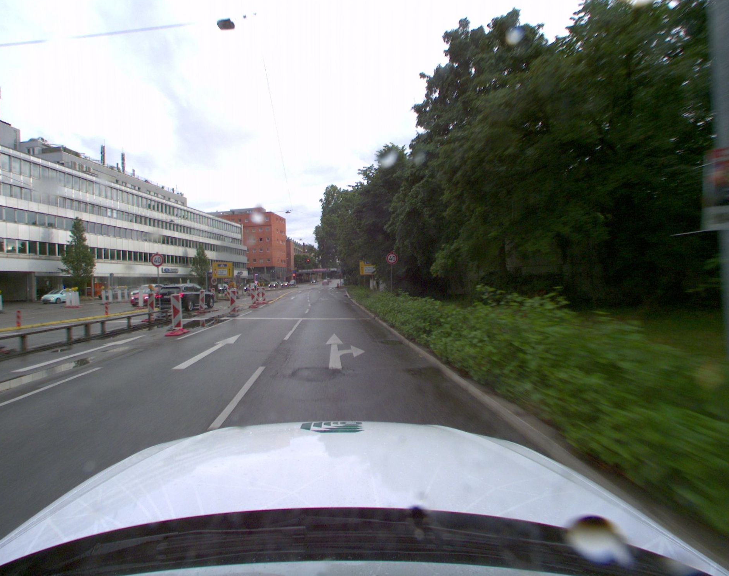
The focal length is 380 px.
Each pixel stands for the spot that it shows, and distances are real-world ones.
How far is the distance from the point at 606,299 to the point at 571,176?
7.03 meters

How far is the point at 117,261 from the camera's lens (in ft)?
177

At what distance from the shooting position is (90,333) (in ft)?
34.2

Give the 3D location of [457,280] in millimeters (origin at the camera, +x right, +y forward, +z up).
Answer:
(6127, 26212, 527)

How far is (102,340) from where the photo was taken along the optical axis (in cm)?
1094

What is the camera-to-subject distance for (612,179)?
28.8ft

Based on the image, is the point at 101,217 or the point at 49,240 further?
the point at 101,217

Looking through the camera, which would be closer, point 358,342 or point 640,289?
point 358,342

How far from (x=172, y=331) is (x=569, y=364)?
10.7m

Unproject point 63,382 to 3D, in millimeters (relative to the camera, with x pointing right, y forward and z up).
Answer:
(-4817, 5585, -1490)

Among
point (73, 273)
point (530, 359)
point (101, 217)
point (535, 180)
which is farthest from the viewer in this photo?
point (101, 217)

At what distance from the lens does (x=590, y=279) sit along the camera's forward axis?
15.6 metres

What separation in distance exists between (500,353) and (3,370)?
900 cm

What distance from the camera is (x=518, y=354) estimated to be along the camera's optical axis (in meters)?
4.44

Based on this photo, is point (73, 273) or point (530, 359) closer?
point (530, 359)

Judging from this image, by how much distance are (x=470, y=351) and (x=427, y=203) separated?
9.79 metres

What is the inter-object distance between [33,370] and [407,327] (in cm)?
793

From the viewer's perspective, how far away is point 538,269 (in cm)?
1663

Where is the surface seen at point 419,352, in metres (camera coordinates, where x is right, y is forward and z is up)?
(1.17, 8.37, -1.38)

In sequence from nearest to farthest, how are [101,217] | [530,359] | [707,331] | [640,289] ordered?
[530,359] → [707,331] → [640,289] → [101,217]

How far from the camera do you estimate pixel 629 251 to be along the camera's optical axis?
33.3 feet

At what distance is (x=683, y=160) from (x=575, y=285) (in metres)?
5.77

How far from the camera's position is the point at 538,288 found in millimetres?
15072
